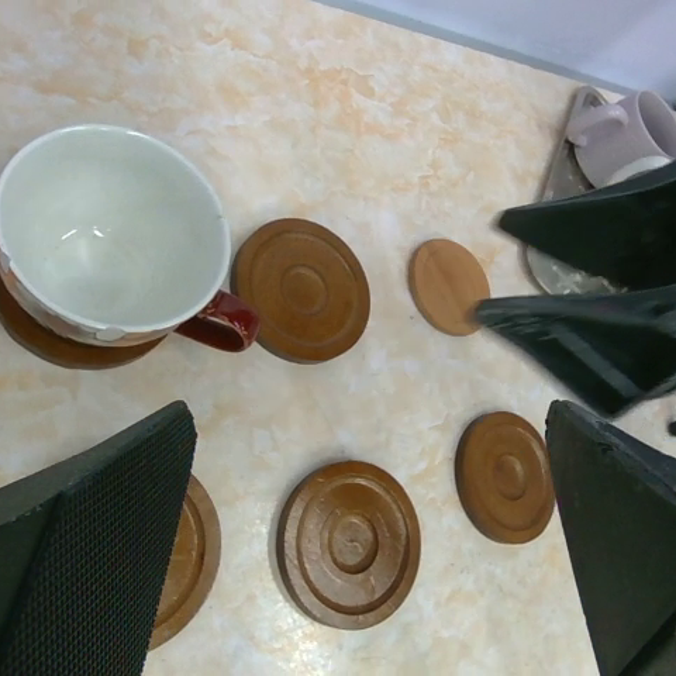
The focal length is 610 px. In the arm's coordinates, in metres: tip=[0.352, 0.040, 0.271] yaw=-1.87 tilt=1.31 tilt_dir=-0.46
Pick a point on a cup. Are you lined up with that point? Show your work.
Cup: pixel (111, 233)
Going straight down, the gripper lands at: (139, 515)
Gap right in the image ~ -0.045 m
Gap up in the image ~ 0.158 m
Image right, in the arm's axes = (cos(yaw), sin(yaw)) = (cos(-1.87), sin(-1.87)) = (-0.295, -0.956)
Image up, in the arm's axes = (-sin(yaw), cos(yaw)) = (0.956, -0.295)
Move = gap right * image right + gap up * image up = -0.045 * (-0.295, -0.956) + 0.158 * (0.956, -0.295) = (0.164, -0.004) m
Goal = tip + move = (0.352, 0.040) + (0.164, -0.004) = (0.516, 0.036) m
Distance to move = sqrt(0.164**2 + (-0.004)**2) = 0.164 m
Lined up (within 0.02 m)? 0.164 >= 0.02, so no
